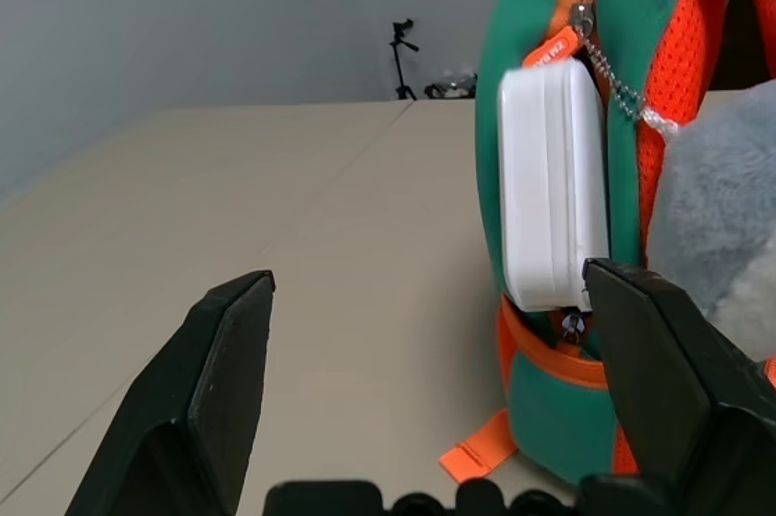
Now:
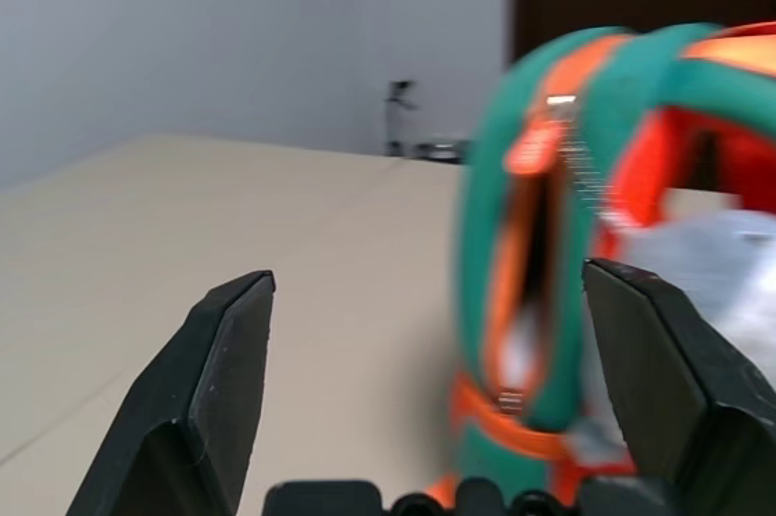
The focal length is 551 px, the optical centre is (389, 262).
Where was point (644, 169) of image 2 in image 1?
[679, 56]
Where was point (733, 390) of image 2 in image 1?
on the gripper
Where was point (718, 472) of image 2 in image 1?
on the gripper
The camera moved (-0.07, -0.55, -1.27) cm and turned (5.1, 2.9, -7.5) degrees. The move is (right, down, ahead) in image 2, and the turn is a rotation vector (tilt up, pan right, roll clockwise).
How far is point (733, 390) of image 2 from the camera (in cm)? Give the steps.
In image 1: it moves with the camera, so can't triangulate
Estimated depth ≈ 7.6 cm
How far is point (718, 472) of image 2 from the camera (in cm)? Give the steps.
In image 1: it moves with the camera, so can't triangulate
Estimated depth ≈ 7.6 cm
